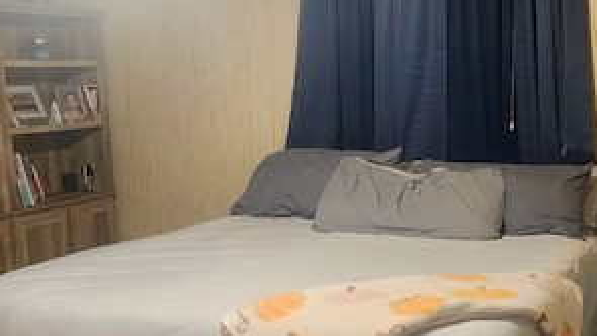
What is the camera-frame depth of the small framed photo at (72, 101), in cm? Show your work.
Edge pixels: (72, 83), (72, 122)
True span parallel to the image plane ~ 20.0 cm
Span in the image = 122 - 83 = 39 px
Focal length ~ 840 px
Distance from the camera = focal length * true span / span in the image = 840 * 20.0 / 39 = 430.8 cm
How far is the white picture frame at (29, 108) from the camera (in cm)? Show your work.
Edge pixels: (7, 106), (45, 106)
True span parallel to the image plane ~ 18.6 cm
Span in the image = 45 - 7 = 38 px
Distance from the camera = focal length * true span / span in the image = 840 * 18.6 / 38 = 411.2 cm
